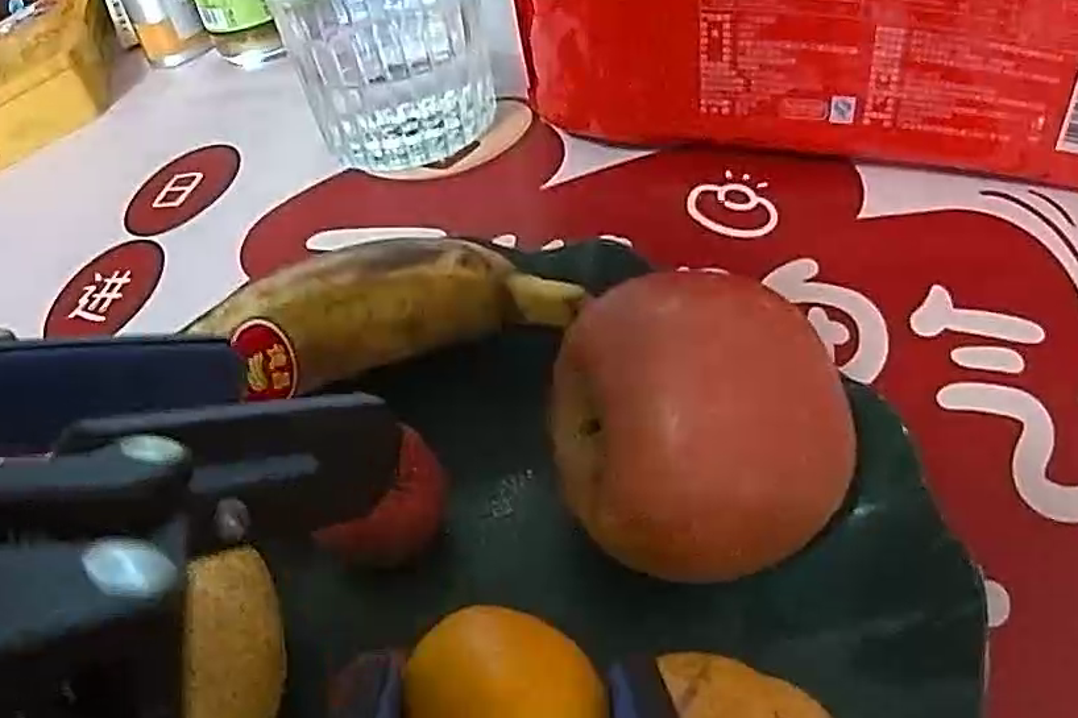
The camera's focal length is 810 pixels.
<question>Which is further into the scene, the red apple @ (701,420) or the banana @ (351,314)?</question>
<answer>Looks like the banana.</answer>
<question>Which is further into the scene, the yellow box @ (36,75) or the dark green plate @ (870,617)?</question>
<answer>Looks like the yellow box.</answer>
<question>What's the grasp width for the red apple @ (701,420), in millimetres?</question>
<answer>Around 63 mm, I'd say.</answer>
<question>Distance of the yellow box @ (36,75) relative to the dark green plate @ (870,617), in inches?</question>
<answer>They're about 18.6 in apart.</answer>
